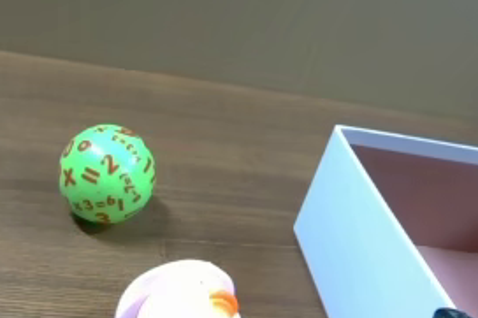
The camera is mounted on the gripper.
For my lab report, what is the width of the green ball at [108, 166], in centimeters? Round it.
6
